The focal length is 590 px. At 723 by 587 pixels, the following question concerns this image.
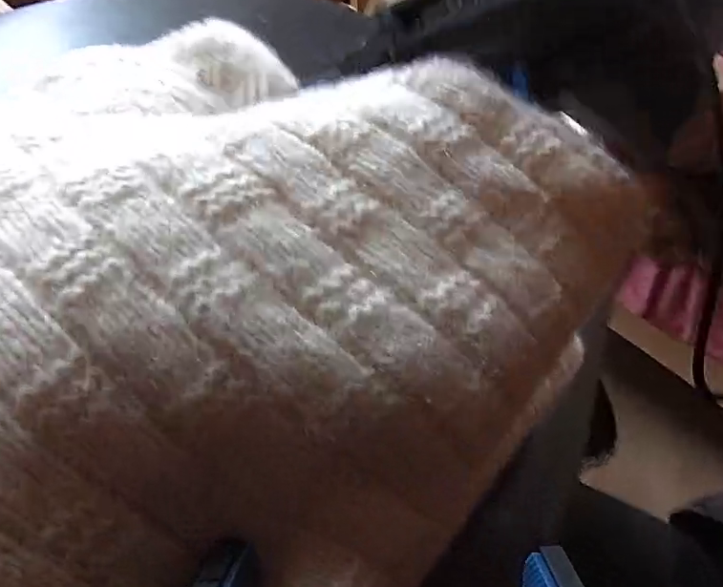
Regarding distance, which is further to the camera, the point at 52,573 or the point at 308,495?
the point at 308,495

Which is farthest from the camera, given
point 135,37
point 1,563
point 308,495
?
point 135,37

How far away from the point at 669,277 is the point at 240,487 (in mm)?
1061

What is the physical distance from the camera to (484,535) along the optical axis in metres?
0.205

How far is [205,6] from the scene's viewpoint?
0.554m

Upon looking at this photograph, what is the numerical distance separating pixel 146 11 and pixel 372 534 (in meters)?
0.547

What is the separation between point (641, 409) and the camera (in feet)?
3.678

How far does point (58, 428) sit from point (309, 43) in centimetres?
51.7

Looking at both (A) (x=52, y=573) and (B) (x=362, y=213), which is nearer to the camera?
(A) (x=52, y=573)

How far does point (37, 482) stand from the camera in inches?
3.72

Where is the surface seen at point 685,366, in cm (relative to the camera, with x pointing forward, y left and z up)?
(105.7, -65.3, -12.8)

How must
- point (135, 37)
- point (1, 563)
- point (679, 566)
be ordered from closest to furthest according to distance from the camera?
1. point (1, 563)
2. point (679, 566)
3. point (135, 37)

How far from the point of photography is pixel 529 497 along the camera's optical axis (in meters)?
0.227

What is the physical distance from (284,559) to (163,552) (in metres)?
0.025

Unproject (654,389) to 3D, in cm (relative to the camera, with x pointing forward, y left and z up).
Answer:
(117.4, -64.6, -19.4)

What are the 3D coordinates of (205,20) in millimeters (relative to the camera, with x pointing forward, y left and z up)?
(516, 150, 270)

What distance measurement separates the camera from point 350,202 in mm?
134

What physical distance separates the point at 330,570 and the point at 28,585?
63mm

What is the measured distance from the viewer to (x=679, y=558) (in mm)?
254

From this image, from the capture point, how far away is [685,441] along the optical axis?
1.089m

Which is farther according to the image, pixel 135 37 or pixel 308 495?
pixel 135 37

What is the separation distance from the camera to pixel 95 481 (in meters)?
0.101

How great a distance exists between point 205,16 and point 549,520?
0.531 meters
